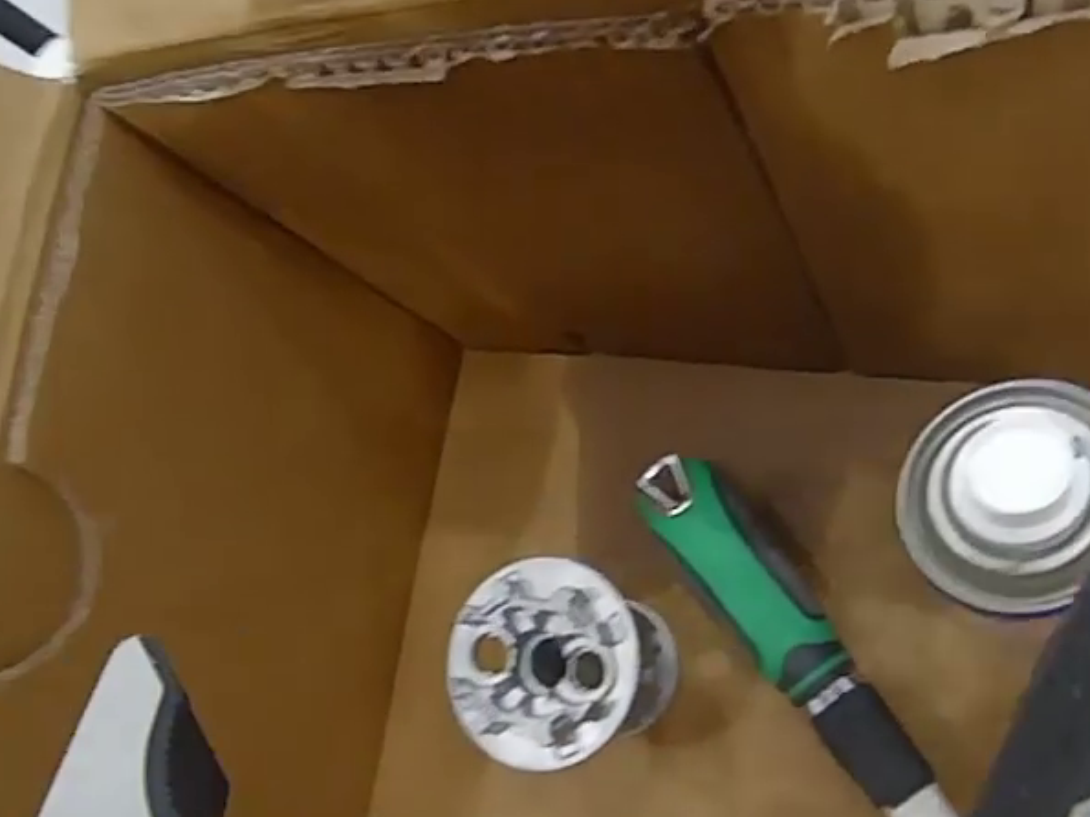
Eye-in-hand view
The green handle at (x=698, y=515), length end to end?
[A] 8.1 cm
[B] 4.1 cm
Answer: [A] 8.1 cm
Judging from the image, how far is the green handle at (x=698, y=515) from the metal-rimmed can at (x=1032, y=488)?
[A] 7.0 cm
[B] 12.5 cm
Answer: [B] 12.5 cm
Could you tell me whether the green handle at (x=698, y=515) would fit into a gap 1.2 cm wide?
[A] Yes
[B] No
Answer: [B] No
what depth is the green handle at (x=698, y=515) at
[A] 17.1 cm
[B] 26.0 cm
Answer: [B] 26.0 cm
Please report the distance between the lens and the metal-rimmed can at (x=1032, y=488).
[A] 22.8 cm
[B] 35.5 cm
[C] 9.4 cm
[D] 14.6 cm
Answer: [D] 14.6 cm
